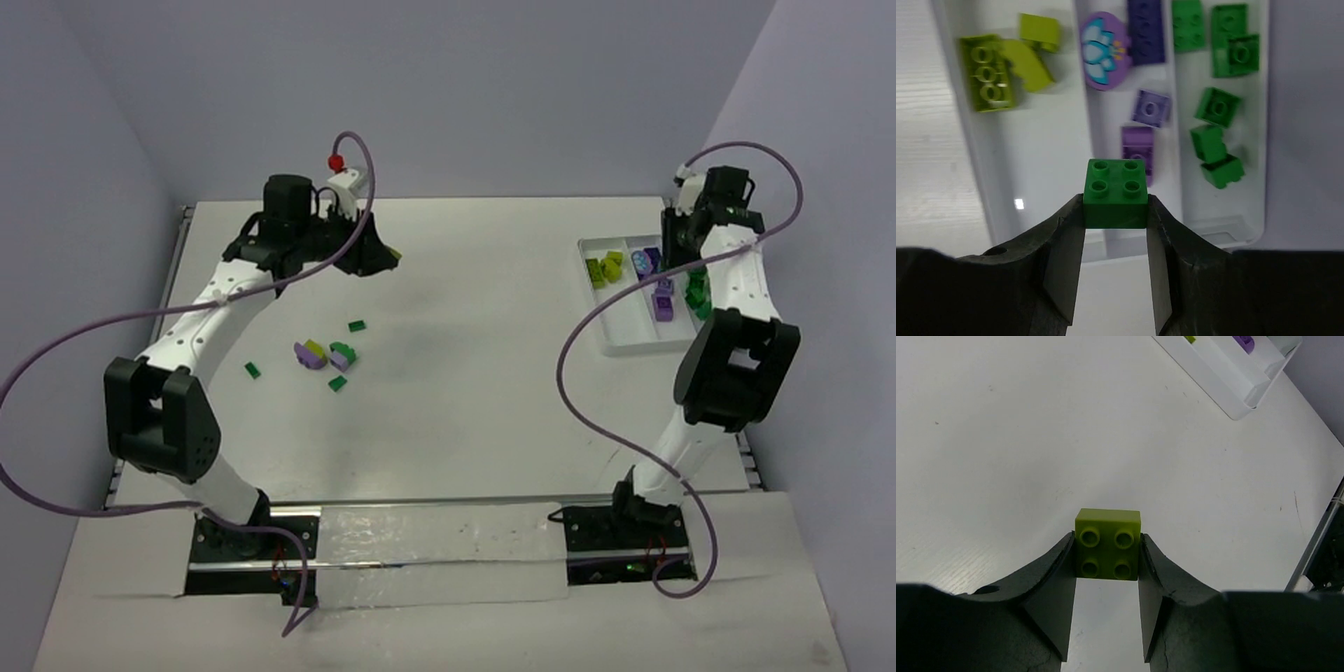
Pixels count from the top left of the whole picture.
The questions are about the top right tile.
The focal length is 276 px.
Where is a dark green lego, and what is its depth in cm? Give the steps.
Location: (1114, 185)
Endpoints: (1083, 194), (1147, 194)
Apparent span = 1147 - 1083 = 64 px
Actual span ≈ 3.3 cm
Depth = focal length · actual span / apparent span = 276 · 3.3 / 64 = 14.2 cm
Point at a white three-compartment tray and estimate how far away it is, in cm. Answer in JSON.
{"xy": [1036, 175], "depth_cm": 28.5}
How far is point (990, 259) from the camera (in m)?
0.064
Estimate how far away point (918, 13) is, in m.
0.243
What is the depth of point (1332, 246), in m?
0.192
